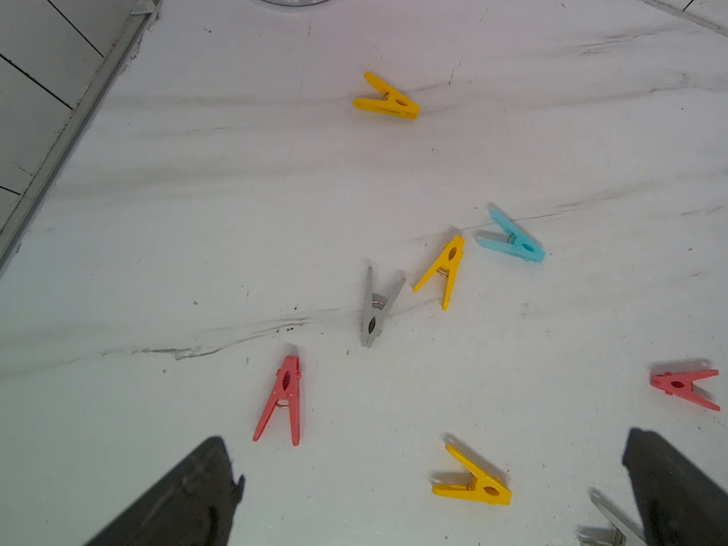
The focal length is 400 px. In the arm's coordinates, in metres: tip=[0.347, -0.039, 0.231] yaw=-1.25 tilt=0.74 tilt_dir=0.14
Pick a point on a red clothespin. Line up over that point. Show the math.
Red clothespin: pixel (286, 391)
Where the gripper would land: (370, 370)
Error right in the image ≈ -0.058 m
Error up in the image ≈ -0.011 m
Image right, in the arm's axes = (cos(yaw), sin(yaw)) = (cos(-1.25), sin(-1.25)) = (0.315, -0.949)
Image up, in the arm's axes = (-sin(yaw), cos(yaw)) = (0.949, 0.315)
Move = error right × image right + error up × image up = -0.058 × (0.315, -0.949) + (-0.011) × (0.949, 0.315) = (-0.029, 0.052) m
Target = tip + move = (0.347, -0.039) + (-0.029, 0.052) = (0.318, 0.013) m
Distance to move = √((-0.029)² + 0.052²) = 0.060 m
Already lined up (within 0.02 m)? 0.060 ≥ 0.02, so no
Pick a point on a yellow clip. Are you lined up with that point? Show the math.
Yellow clip: pixel (394, 103)
Where the gripper would land: (370, 370)
Error right in the image ≈ 0.016 m
Error up in the image ≈ 0.204 m
Image right, in the arm's axes = (cos(yaw), sin(yaw)) = (cos(-1.25), sin(-1.25)) = (0.315, -0.949)
Image up, in the arm's axes = (-sin(yaw), cos(yaw)) = (0.949, 0.315)
Move = error right × image right + error up × image up = 0.016 × (0.315, -0.949) + 0.204 × (0.949, 0.315) = (0.199, 0.049) m
Target = tip + move = (0.347, -0.039) + (0.199, 0.049) = (0.546, 0.010) m
Distance to move = √(0.199² + 0.049²) = 0.205 m
Lined up (within 0.02 m)? 0.205 ≥ 0.02, so no
